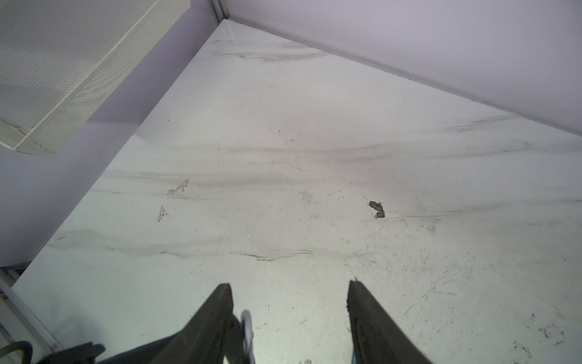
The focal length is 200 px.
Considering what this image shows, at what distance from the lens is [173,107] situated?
1.544 ft

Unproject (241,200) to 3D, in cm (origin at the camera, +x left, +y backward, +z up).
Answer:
(8.5, -38.1, -4.3)

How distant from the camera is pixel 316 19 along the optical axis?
0.463m

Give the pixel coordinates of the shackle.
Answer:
[247, 325]

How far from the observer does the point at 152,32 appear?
1.068ft

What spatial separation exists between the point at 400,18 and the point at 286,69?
0.770 ft

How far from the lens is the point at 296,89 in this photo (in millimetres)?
451

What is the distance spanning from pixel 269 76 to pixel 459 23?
0.353m

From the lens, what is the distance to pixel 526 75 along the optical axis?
0.343 metres

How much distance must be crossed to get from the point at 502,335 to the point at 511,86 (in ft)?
1.249

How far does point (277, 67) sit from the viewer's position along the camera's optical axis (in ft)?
1.569

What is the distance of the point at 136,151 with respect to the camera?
1.449 feet

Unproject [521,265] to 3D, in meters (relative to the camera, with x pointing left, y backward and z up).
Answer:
(-0.350, -0.305, -0.125)

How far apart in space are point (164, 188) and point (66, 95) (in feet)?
0.638

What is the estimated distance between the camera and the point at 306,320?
309 mm

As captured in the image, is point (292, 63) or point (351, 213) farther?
point (292, 63)

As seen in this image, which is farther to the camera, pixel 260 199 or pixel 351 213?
pixel 260 199

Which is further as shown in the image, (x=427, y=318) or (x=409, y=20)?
(x=409, y=20)
